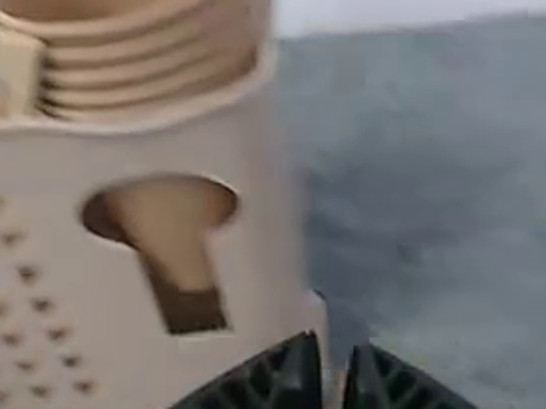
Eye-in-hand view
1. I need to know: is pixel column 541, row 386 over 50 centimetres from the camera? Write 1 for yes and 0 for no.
0
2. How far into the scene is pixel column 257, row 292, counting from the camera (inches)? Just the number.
12.5
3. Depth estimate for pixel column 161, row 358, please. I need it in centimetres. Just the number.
34.0
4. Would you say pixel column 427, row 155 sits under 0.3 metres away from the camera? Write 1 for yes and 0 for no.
0
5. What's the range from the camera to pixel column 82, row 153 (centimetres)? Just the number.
25.8
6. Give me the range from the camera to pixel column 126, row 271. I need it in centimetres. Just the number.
30.5
